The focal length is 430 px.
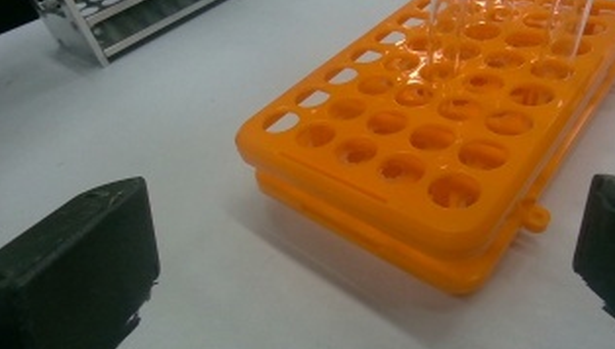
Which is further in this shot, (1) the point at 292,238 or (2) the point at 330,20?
(2) the point at 330,20

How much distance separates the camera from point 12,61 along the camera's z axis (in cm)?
46.2

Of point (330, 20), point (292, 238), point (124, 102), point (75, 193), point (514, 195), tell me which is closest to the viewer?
point (514, 195)

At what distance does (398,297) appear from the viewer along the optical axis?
17.7 centimetres

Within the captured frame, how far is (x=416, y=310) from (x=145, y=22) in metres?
0.38

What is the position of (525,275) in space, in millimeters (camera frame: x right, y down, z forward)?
(92, 43, 172)

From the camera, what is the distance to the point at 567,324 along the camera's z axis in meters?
0.15

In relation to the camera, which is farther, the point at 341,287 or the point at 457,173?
the point at 341,287

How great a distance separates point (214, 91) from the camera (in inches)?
13.28

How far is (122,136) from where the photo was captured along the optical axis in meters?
0.32

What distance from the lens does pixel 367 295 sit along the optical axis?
181 millimetres

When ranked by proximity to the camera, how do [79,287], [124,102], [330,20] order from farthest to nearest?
[330,20]
[124,102]
[79,287]

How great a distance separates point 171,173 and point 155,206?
28 millimetres

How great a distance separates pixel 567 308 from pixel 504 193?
0.06 meters

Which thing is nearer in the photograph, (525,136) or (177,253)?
(525,136)

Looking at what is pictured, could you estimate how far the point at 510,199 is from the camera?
144 millimetres

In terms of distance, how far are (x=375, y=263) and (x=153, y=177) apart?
0.15 m

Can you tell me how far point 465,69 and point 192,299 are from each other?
16.9 centimetres

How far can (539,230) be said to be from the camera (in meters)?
0.17

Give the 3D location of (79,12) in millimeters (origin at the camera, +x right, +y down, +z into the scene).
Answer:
(-193, -137, 379)

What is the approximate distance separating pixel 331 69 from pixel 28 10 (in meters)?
0.54

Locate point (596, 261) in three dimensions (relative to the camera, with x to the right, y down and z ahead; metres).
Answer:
(0.054, 0.016, 0.075)

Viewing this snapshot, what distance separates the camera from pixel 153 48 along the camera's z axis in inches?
16.58
